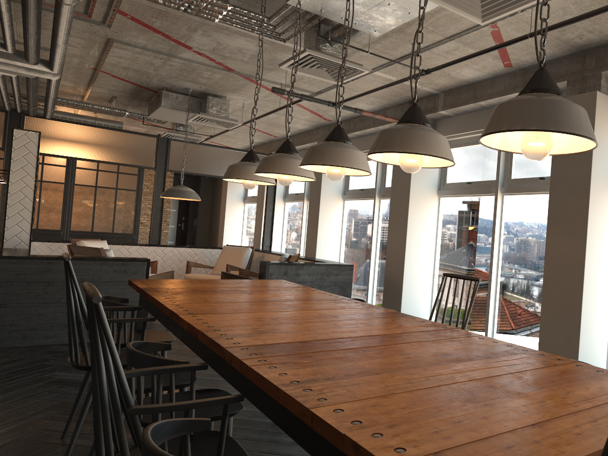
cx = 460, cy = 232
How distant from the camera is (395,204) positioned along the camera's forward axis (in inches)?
265

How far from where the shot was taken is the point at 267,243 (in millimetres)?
10061

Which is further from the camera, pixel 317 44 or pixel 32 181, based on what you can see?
pixel 32 181

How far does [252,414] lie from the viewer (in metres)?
3.28

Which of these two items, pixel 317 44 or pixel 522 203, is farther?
pixel 522 203

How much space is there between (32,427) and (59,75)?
170 inches

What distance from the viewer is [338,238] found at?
894 centimetres

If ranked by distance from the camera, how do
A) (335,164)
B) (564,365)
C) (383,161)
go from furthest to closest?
(335,164) → (383,161) → (564,365)

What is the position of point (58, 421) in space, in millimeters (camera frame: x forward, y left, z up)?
(2941, 2391, -1124)

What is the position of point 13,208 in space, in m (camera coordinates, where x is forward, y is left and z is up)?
(5.30, 4.79, 0.27)

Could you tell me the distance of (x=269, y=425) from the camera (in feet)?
10.2

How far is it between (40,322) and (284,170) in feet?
11.6

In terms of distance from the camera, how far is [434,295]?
6.85 meters

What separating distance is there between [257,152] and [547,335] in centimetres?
758

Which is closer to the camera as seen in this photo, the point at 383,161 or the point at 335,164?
the point at 383,161

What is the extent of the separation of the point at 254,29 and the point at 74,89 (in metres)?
5.19

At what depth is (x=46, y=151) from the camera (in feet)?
25.5

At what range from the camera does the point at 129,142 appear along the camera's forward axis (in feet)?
27.8

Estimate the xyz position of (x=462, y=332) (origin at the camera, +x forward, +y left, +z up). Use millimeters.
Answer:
(2460, -9, -497)

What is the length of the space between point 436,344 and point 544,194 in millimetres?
3602

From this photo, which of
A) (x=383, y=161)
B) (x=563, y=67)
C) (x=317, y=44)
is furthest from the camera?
(x=563, y=67)

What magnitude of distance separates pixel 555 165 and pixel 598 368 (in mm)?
3046

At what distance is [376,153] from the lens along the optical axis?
1.89 m
